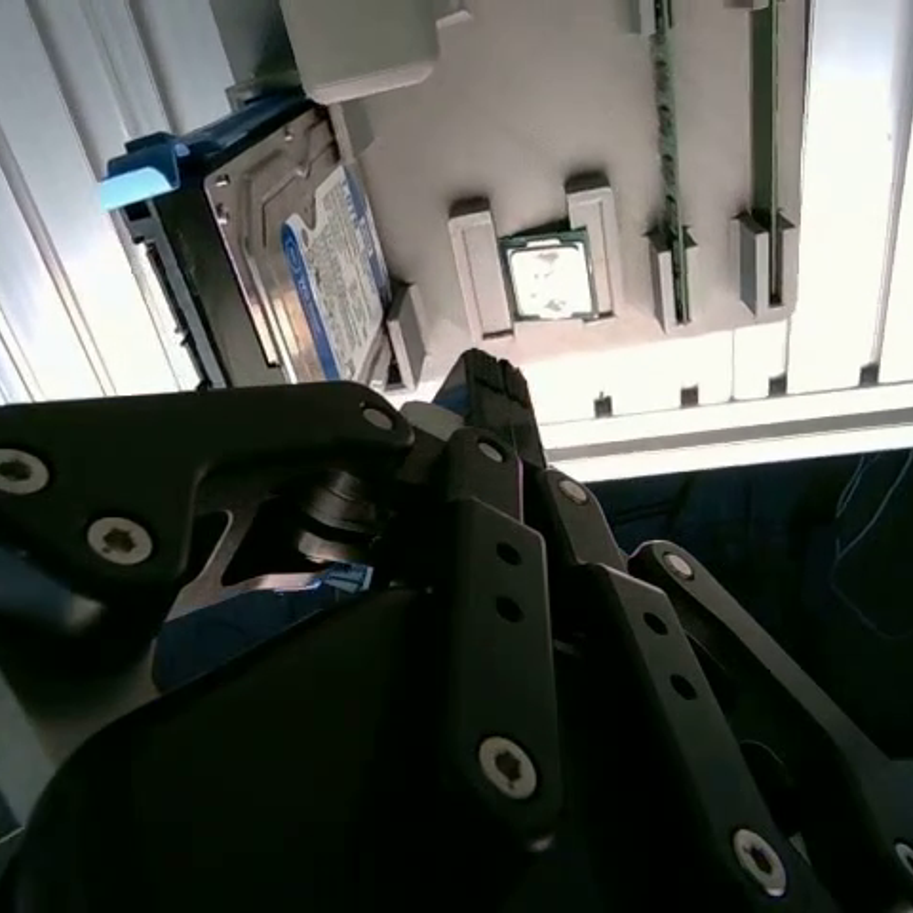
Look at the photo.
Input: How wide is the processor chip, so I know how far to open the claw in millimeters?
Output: Looks like 33 millimeters.
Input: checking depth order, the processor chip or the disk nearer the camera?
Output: The disk is closest.
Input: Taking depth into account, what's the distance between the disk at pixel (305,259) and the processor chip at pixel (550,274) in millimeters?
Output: Best guess: 128 millimeters.
